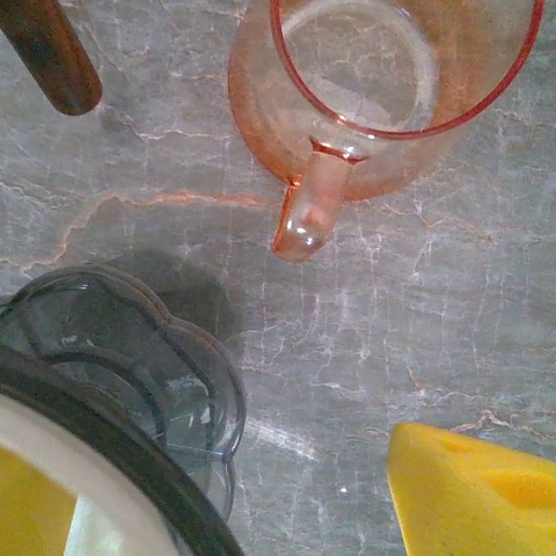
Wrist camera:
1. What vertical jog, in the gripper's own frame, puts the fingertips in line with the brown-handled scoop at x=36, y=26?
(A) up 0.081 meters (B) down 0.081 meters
(A)
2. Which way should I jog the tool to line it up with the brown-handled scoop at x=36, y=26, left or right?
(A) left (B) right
(A)
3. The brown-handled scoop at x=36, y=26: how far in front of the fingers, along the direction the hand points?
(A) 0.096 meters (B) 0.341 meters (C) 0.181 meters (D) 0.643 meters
(A)
